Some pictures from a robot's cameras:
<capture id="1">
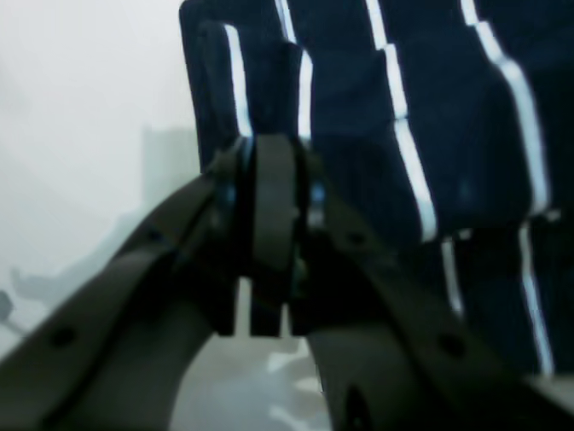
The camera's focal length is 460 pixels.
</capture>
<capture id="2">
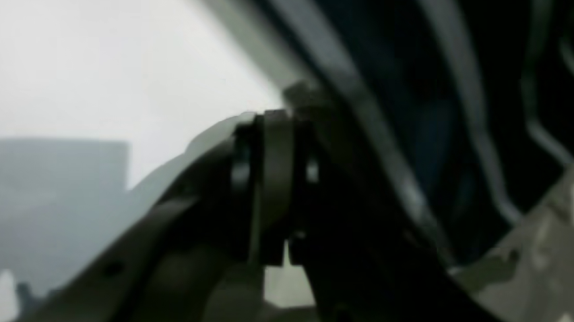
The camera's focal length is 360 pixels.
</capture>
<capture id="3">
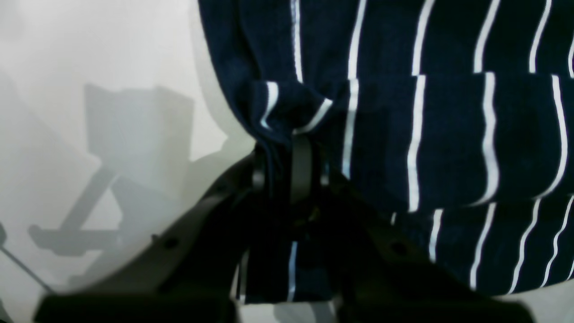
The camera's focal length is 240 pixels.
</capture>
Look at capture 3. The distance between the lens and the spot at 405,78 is 12.6 centimeters.
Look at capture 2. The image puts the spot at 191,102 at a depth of 12.1 centimeters.
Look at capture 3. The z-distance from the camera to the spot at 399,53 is 12.5 centimeters.
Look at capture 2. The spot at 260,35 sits 12.1 centimeters from the camera.
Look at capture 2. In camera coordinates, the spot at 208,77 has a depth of 12.0 centimeters.
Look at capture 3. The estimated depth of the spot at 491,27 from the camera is 12.5 centimeters.
